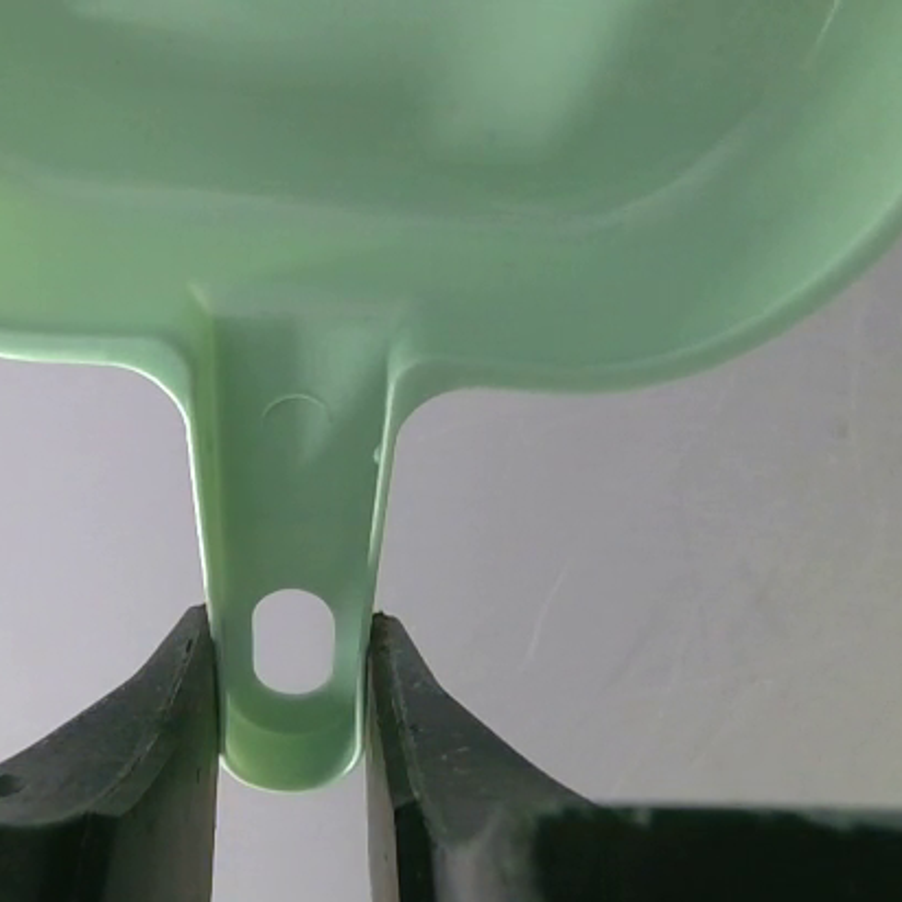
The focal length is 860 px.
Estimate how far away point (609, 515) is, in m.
0.30
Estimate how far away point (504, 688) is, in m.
0.29
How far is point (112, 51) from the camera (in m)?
0.11
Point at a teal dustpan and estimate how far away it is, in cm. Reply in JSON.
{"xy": [316, 213], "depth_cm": 11.2}
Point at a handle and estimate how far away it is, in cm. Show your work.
Position in the image: (292, 428)
Opposite edges: (203, 545), (378, 552)
Size in pixels = sqrt((378 - 203)^2 + (552 - 545)^2) = 175 px
Actual size: about 2.4 cm
Distance = focal length * actual size / size in pixels = 860 * 2.4 / 175 = 11.8 cm
